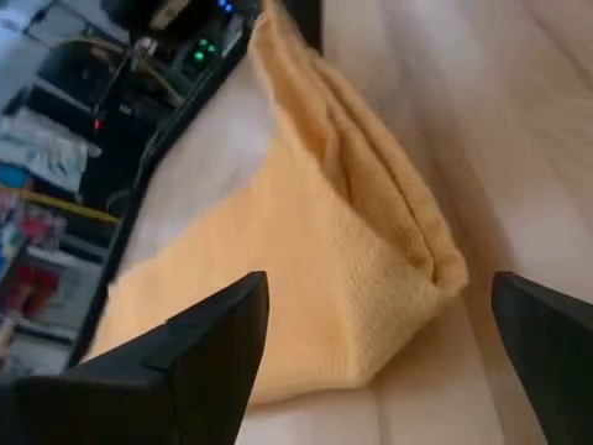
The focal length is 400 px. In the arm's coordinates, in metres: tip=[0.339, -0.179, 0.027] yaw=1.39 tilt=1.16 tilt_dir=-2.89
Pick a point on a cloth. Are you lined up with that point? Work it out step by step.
Cloth: pixel (334, 223)
Going straight down, the gripper lands at: (469, 337)
Offset right in the picture ≈ -0.027 m
Offset up in the picture ≈ 0.042 m
Picture right, in the arm's axes = (cos(yaw), sin(yaw)) = (cos(1.39), sin(1.39)) = (0.180, 0.984)
Picture up, in the arm's axes = (-sin(yaw), cos(yaw)) = (-0.984, 0.180)
Move = offset right · picture right + offset up · picture up = -0.027 · (0.180, 0.984) + 0.042 · (-0.984, 0.180) = (-0.046, -0.019) m
Goal = tip + move = (0.339, -0.179) + (-0.046, -0.019) = (0.293, -0.198) m
Length of the move = √((-0.046)² + (-0.019)²) = 0.050 m
Lined up (within 0.02 m)? 0.050 ≥ 0.02, so no
